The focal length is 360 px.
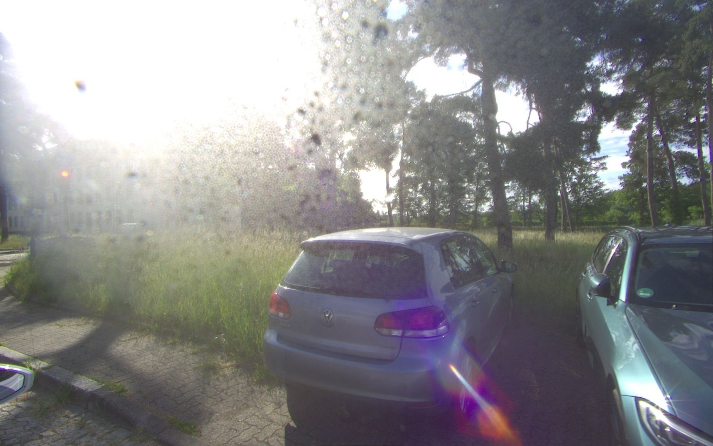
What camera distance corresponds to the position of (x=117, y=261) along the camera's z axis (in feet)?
23.6

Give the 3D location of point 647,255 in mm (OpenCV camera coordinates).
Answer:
(2310, 197, 2900)

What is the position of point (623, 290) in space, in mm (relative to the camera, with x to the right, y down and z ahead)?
(1978, 436, 2703)

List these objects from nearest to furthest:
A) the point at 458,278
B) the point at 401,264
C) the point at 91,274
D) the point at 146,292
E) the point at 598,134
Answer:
the point at 401,264 → the point at 458,278 → the point at 146,292 → the point at 91,274 → the point at 598,134

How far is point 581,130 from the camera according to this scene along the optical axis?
6.95 meters

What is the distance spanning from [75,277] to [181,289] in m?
3.63

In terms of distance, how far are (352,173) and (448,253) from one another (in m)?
19.9

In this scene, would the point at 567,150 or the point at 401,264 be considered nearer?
the point at 401,264

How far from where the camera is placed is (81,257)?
888cm

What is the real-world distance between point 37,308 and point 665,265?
30.5 feet

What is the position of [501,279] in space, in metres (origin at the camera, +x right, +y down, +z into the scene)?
(1.69, 0.56, 4.24)

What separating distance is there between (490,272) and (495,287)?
32cm

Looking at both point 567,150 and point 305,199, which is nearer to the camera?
point 567,150

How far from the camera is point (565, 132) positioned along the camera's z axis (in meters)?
6.96

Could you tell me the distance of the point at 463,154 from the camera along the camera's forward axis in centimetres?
4580

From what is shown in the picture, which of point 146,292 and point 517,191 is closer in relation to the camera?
point 146,292

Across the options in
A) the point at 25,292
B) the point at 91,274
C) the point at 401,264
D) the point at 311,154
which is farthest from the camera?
the point at 311,154

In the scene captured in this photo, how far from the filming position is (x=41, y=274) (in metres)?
8.31

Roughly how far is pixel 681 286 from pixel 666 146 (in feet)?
159

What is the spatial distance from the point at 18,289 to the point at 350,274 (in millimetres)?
9299

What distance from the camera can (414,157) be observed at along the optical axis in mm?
53199

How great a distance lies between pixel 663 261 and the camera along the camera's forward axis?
325 cm

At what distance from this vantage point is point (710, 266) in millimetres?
3906
